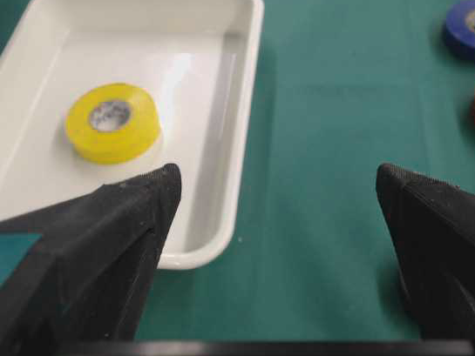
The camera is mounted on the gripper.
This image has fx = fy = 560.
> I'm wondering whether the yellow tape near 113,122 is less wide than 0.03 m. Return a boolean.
false
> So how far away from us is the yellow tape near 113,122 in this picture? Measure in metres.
~0.469 m
